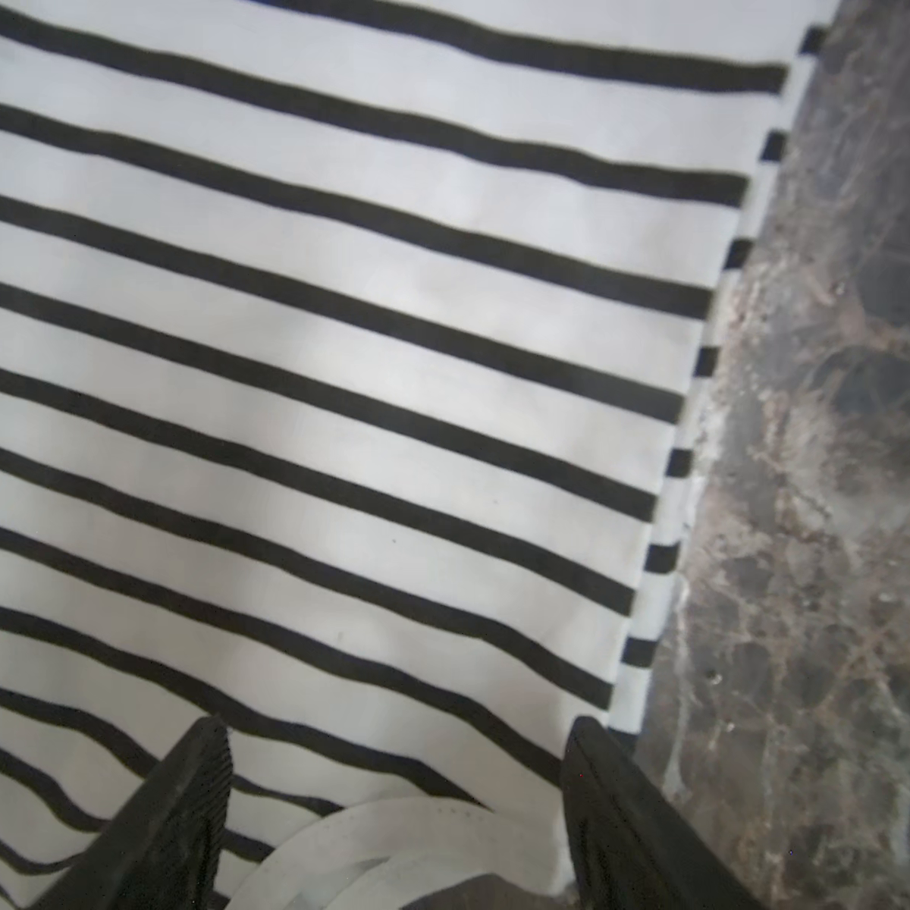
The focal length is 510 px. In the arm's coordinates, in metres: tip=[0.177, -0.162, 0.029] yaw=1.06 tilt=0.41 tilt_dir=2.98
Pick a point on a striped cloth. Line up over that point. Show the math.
Striped cloth: at (198, 327)
Where the gripper would land: (412, 676)
Offset right in the picture: about -0.050 m
Offset up in the picture: about 0.076 m
Picture right, in the arm's axes = (cos(yaw), sin(yaw)) = (cos(1.06), sin(1.06)) = (0.489, 0.872)
Picture up, in the arm's axes = (-sin(yaw), cos(yaw)) = (-0.872, 0.489)
Move = offset right * picture right + offset up * picture up = -0.050 * (0.489, 0.872) + 0.076 * (-0.872, 0.489) = (-0.091, -0.006) m
Target = tip + move = (0.177, -0.162) + (-0.091, -0.006) = (0.086, -0.168) m
Length of the move = sqrt((-0.091)^2 + (-0.006)^2) = 0.091 m
Lined up before the move (within 0.02 m)? 0.091 >= 0.02, so no
